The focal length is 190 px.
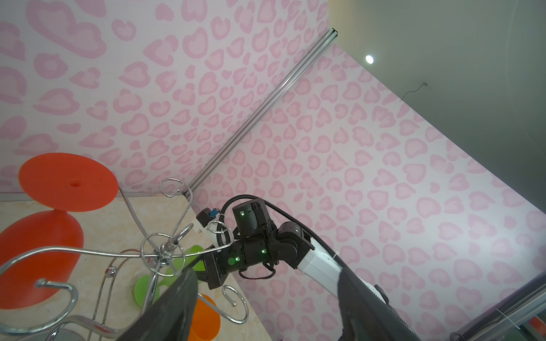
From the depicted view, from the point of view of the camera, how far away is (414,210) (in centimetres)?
68.1

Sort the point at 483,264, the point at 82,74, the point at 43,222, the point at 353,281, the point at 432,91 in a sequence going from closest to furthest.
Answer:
the point at 353,281 → the point at 43,222 → the point at 82,74 → the point at 483,264 → the point at 432,91

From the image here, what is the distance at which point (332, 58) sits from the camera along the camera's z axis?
0.807m

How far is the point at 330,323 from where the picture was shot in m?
0.724

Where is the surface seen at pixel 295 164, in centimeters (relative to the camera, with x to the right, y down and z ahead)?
(12.7, -2.3, 82.7)

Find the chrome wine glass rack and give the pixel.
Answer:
(161,251)

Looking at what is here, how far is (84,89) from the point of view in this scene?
40.1 cm

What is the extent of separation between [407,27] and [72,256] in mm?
2517

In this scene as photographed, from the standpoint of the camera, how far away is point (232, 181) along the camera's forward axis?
2.978 feet

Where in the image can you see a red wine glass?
[48,270]

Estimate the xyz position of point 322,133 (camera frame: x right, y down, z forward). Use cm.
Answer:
(24.0, -14.7, 80.1)

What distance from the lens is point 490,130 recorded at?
6.064 feet

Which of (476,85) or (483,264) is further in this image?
(476,85)

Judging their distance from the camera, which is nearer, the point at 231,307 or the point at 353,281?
the point at 353,281

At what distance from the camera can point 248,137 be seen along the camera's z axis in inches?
35.42

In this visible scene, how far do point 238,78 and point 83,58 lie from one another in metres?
0.406

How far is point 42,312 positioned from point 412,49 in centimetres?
273.8

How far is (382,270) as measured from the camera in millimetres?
692

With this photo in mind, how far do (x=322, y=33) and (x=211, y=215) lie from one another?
80.5cm
